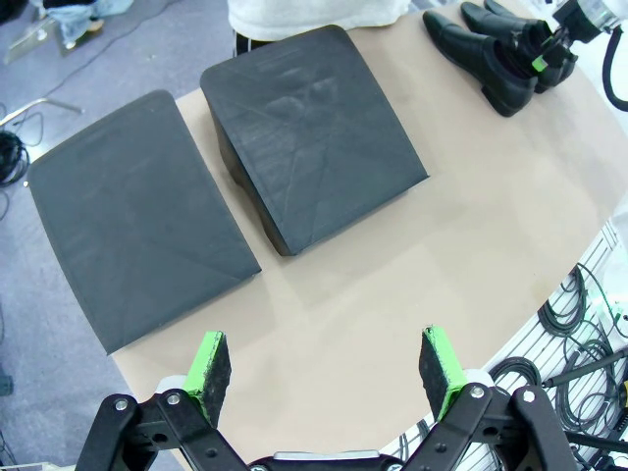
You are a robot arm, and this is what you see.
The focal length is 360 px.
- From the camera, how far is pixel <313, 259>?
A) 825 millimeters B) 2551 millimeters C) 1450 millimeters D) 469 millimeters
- D)
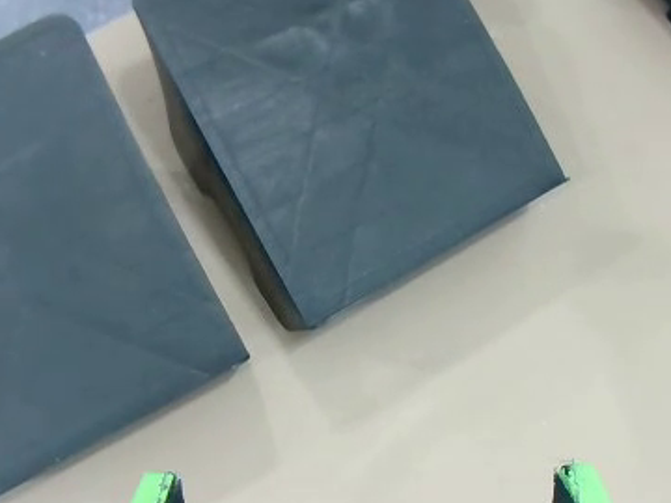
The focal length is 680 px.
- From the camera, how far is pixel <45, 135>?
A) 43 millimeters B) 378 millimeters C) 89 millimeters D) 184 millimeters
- B)
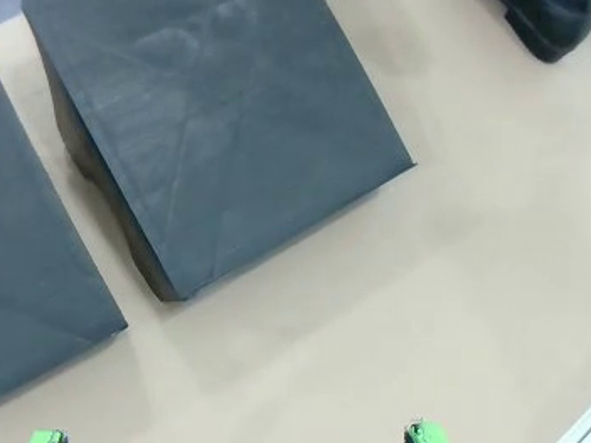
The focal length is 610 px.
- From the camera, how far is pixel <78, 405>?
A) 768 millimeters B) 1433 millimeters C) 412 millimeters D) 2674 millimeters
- C)
